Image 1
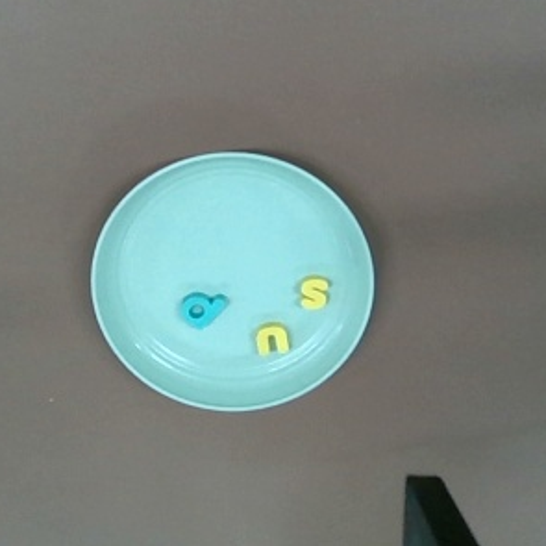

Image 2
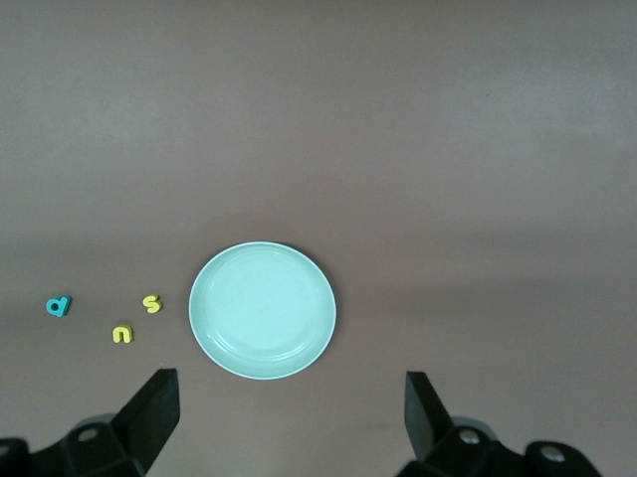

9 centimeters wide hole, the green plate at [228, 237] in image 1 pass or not No
